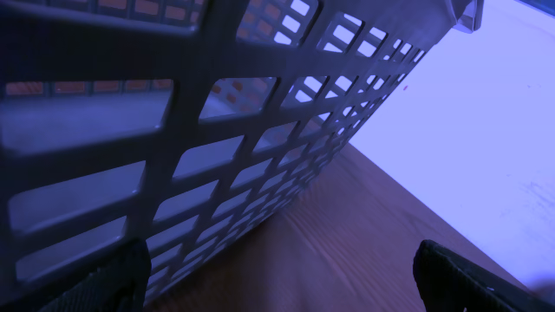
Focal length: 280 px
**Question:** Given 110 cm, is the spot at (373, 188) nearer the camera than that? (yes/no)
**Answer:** yes

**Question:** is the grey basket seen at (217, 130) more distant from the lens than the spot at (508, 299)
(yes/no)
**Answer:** yes

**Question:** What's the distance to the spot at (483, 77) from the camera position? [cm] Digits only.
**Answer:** 49.4

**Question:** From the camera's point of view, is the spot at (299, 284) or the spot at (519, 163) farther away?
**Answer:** spot at (519, 163)

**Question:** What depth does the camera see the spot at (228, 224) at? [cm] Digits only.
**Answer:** 19.3

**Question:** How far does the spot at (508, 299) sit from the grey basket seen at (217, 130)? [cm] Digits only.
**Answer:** 8.6

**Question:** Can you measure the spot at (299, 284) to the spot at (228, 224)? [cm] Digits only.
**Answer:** 14.9

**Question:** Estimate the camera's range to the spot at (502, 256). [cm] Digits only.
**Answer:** 54.1

